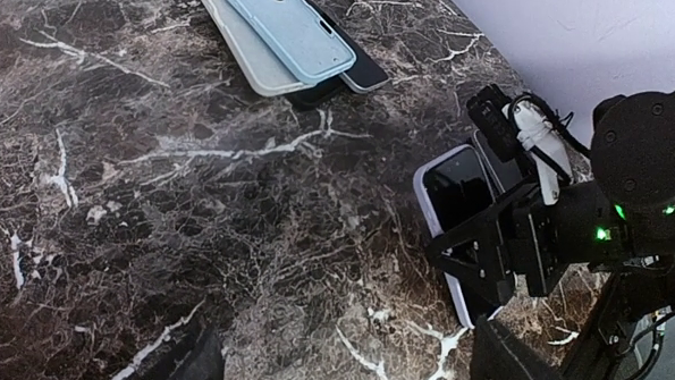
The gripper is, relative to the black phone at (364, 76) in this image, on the left.
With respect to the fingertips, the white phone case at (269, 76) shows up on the left side of the frame.
